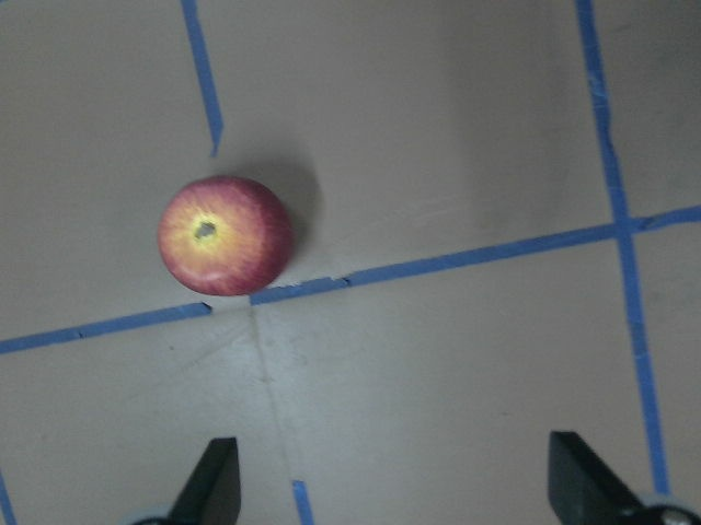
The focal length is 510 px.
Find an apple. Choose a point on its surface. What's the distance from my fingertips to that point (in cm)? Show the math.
Where the fingertips would meet: pixel (390, 445), depth ≈ 16.0 cm
Apple: pixel (225, 229), depth ≈ 28.9 cm
Forward = object depth − fingertip depth = 28.9 − 16.0 = 12.9 cm
Right of the fingertips ≈ -8.4 cm
Down from the fingertips ≈ -7.7 cm
Total distance = √(forward² + right² + down²) = √(12.9² + (-8.4)² + (-7.7)²) = 17.2 cm
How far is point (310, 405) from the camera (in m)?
0.359
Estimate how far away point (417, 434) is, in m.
0.353
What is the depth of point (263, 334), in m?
0.356
